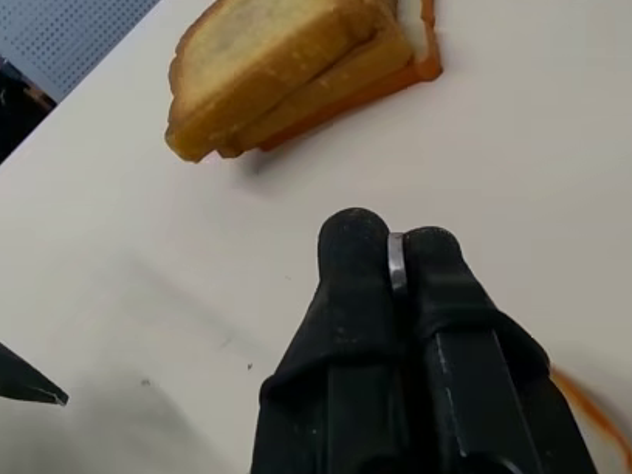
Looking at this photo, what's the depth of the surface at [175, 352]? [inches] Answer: 10.7 in.
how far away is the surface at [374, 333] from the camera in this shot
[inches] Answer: 2.7 in.
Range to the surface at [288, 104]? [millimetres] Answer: 299 mm.
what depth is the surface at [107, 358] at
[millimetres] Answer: 299 mm.
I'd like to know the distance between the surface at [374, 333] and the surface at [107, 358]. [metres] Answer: 0.260 m.
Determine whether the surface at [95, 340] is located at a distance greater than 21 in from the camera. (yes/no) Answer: No.
